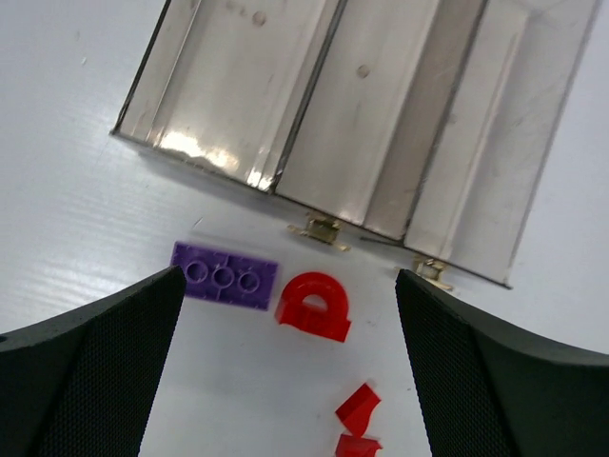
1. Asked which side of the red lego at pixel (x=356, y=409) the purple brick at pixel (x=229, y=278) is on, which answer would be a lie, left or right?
right
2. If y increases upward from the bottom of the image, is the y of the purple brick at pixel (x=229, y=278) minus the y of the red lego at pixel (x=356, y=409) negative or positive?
positive
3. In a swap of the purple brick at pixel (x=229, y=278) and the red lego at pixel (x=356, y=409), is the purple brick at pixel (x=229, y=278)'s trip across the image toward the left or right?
right
